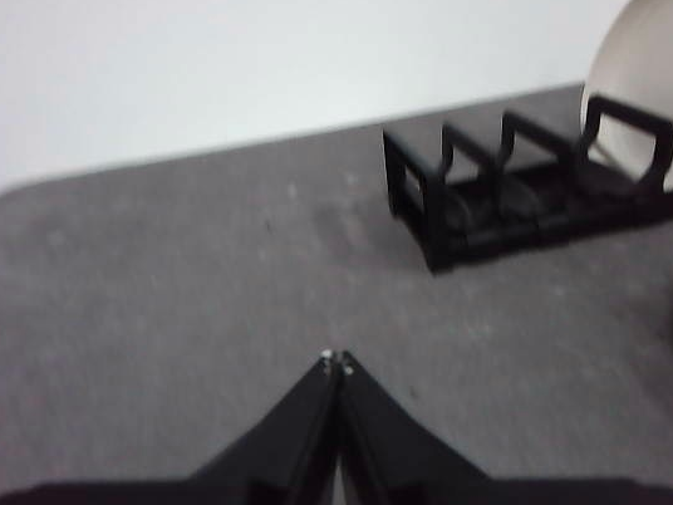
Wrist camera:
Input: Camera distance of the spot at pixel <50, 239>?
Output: ~56.1 centimeters
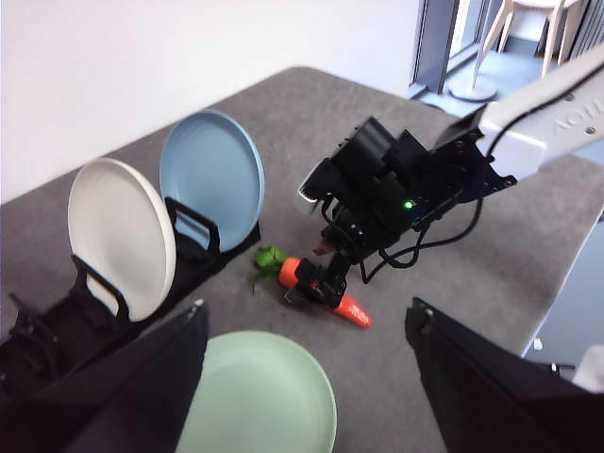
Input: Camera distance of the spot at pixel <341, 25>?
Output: ~123.5 centimeters
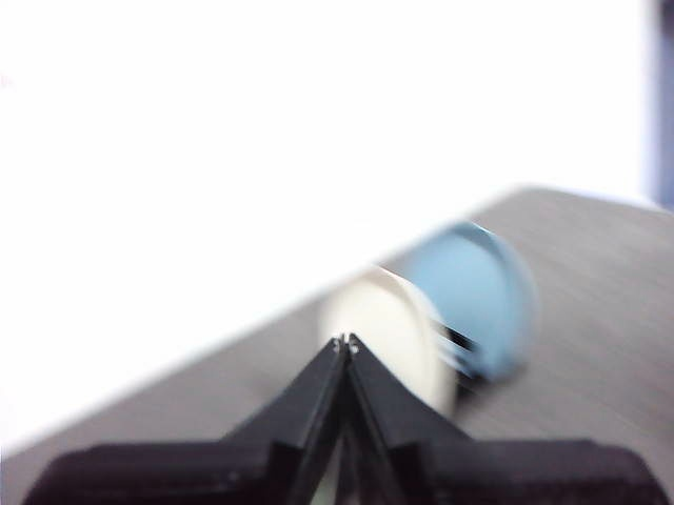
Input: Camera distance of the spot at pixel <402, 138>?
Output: ~98.9 centimeters
